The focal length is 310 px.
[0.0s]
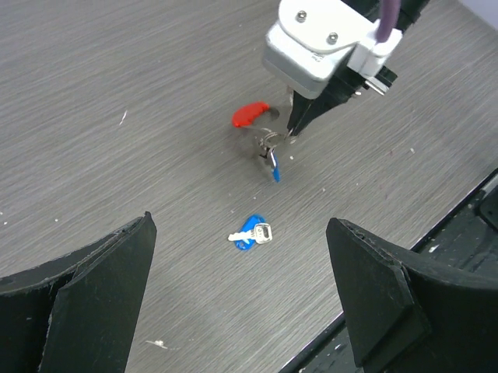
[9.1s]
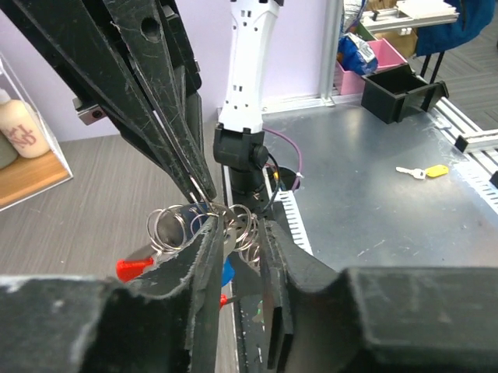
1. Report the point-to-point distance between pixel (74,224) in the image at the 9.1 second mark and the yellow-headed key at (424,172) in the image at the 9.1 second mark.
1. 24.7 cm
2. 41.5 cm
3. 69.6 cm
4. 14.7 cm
3. 69.6 cm
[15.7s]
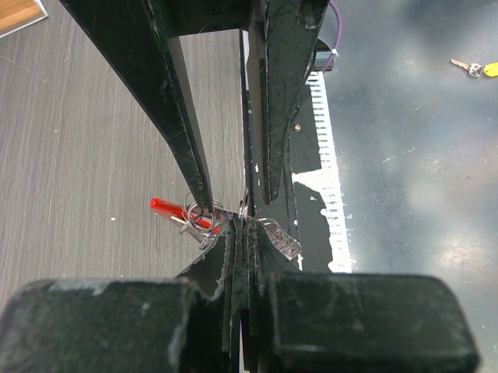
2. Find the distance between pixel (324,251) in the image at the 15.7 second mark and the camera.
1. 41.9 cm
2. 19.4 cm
1. 41.9 cm
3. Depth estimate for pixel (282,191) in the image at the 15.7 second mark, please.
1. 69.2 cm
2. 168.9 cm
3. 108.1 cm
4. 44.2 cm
4. 44.2 cm
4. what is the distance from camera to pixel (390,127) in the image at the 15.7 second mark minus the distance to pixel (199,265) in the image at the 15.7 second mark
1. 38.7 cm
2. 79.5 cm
1. 38.7 cm
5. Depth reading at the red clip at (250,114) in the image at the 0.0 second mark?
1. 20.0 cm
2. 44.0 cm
2. 44.0 cm
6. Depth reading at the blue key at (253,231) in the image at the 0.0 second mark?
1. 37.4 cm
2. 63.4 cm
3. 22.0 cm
1. 37.4 cm
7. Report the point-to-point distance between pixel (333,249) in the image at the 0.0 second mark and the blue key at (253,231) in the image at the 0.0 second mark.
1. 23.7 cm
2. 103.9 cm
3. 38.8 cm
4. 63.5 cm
1. 23.7 cm
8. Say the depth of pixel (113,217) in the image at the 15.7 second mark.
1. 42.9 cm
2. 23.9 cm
1. 42.9 cm
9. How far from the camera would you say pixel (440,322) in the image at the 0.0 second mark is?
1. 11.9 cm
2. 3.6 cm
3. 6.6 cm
3. 6.6 cm
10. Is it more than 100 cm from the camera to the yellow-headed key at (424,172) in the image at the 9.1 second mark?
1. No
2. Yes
1. No
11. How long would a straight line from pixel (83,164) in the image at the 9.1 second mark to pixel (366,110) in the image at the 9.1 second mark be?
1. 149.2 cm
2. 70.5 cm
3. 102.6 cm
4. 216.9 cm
2. 70.5 cm
